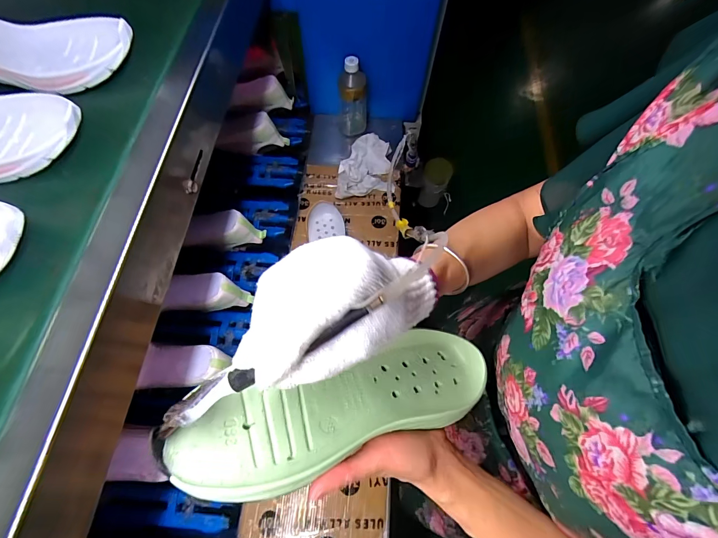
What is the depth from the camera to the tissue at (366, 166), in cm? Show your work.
Edge pixels: (364, 134), (364, 196)
Actual size parallel to the image plane ~ 14.4 cm
Size in pixels = 196 - 134 = 62 px
Focal length ~ 340 px
Depth = focal length * actual size / size in pixels = 340 * 14.4 / 62 = 79.0 cm
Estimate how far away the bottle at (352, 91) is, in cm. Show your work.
Edge pixels: (351, 55), (353, 137)
Actual size parallel to the image plane ~ 18.5 cm
Size in pixels = sqrt((353 - 351)**2 + (137 - 55)**2) = 82 px
Depth = focal length * actual size / size in pixels = 340 * 18.5 / 82 = 76.7 cm
